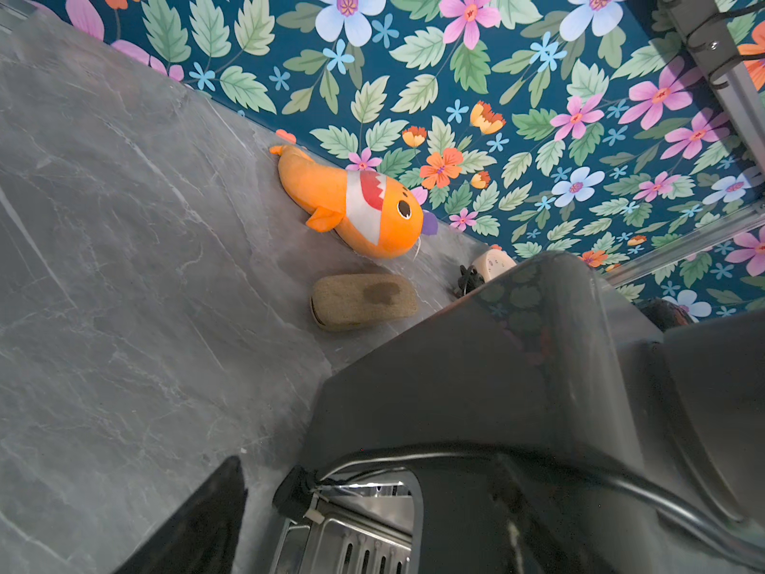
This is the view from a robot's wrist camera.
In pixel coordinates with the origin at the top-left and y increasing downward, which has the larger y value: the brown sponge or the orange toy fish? the brown sponge
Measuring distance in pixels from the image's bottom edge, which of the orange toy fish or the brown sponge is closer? the brown sponge
